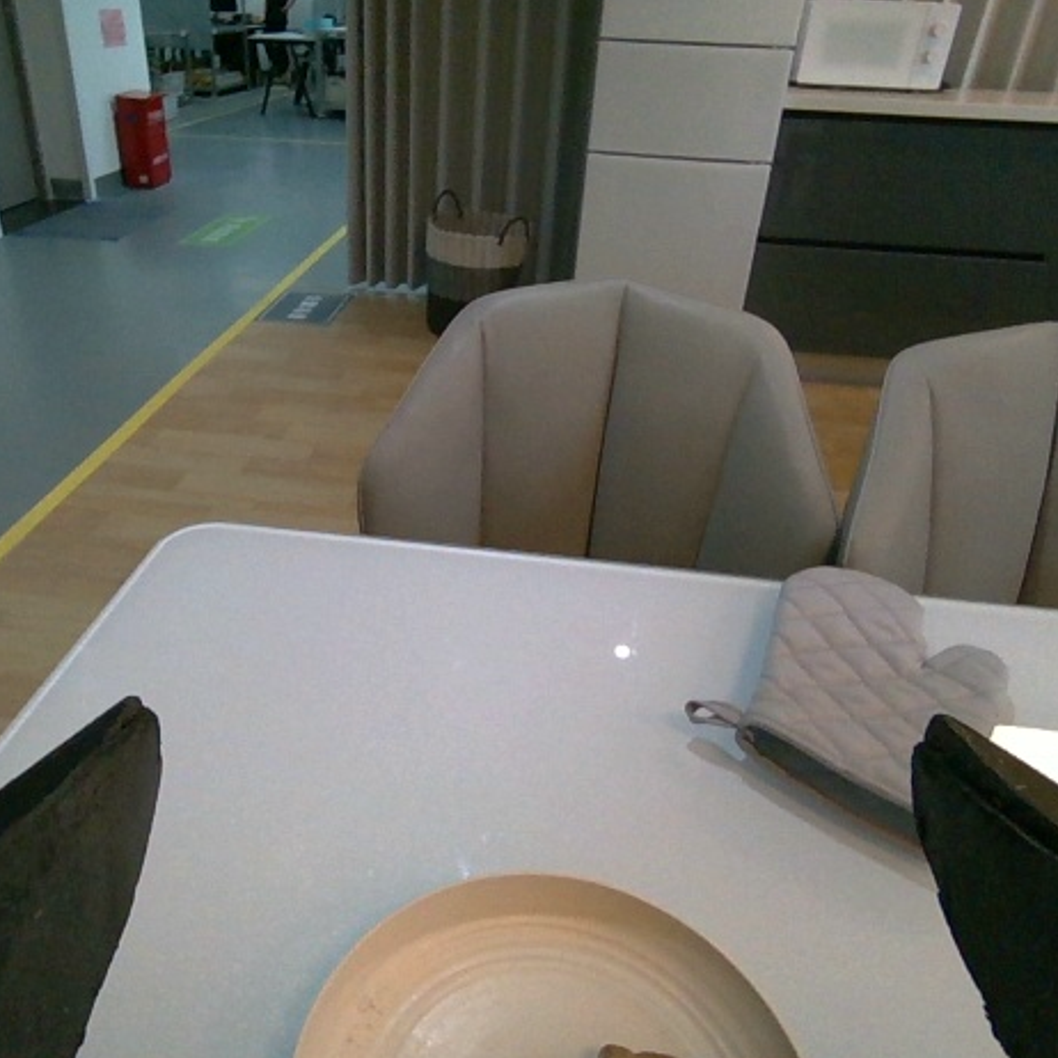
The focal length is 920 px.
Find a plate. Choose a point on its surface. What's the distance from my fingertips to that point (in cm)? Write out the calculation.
Where the fingertips would meet: pixel (527, 736), depth ≈ 10.2 cm
Plate: pixel (495, 990), depth ≈ 45.3 cm
Forward = object depth - fingertip depth = 45.3 - 10.2 = 35.1 cm
Right of the fingertips ≈ 1.5 cm
Down from the fingertips ≈ 20.1 cm
Total distance = √(forward² + right² + down²) = √(35.1² + 1.5² + 20.1²) = 40.5 cm
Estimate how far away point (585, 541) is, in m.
0.979
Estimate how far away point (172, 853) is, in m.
0.525
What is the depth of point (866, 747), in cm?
56.0
